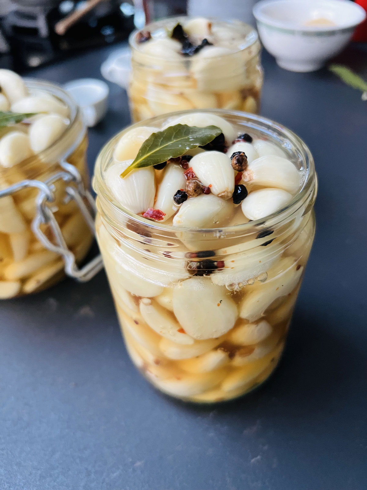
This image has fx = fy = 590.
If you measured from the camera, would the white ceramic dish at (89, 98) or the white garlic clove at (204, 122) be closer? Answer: the white garlic clove
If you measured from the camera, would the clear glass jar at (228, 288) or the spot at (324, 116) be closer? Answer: the clear glass jar at (228, 288)
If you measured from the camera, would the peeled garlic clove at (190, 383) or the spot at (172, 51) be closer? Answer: the peeled garlic clove at (190, 383)
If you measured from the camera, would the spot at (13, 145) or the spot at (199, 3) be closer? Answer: the spot at (13, 145)
